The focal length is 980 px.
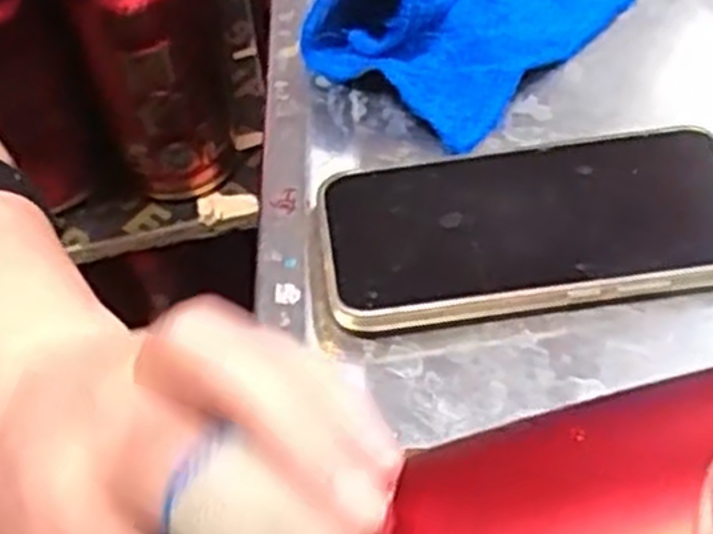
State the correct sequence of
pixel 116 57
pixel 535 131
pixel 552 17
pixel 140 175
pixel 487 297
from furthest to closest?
1. pixel 140 175
2. pixel 116 57
3. pixel 552 17
4. pixel 535 131
5. pixel 487 297

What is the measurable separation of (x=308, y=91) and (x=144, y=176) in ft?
0.767

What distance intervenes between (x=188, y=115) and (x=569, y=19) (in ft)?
0.800

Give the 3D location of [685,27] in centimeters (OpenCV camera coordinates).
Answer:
(15.4, -11.2, 45.8)

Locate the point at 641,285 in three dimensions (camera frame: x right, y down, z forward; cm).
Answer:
(9.8, 0.6, 34.1)

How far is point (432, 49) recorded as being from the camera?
17.60 inches

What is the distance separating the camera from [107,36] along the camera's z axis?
56.0 centimetres

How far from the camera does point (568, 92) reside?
0.428 meters

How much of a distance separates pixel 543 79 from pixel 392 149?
0.250 feet

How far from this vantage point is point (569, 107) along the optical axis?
0.421 metres

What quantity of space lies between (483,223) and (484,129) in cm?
6.7

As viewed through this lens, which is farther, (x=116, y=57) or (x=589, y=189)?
(x=116, y=57)

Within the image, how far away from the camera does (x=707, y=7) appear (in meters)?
0.469

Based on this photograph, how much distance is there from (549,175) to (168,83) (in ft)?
0.894

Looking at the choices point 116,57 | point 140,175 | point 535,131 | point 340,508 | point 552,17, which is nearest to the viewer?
point 340,508

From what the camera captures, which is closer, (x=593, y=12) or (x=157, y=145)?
(x=593, y=12)

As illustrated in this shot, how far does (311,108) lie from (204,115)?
0.191 metres

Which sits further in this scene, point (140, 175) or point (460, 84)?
point (140, 175)

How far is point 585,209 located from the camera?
36.3 cm

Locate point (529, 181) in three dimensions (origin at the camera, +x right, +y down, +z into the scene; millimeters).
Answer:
(66, -33, 375)

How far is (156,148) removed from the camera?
60.4cm

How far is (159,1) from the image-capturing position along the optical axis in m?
0.549

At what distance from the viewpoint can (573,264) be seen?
346 millimetres
